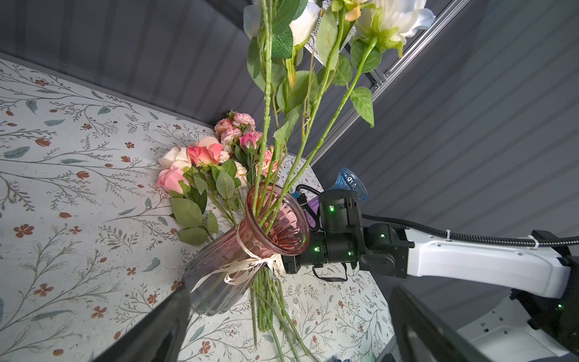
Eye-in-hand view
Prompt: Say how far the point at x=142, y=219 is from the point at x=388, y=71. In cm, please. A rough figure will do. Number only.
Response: 94

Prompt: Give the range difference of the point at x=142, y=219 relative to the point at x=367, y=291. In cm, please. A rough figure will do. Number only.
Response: -31

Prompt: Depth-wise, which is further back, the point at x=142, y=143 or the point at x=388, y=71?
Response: point at x=388, y=71

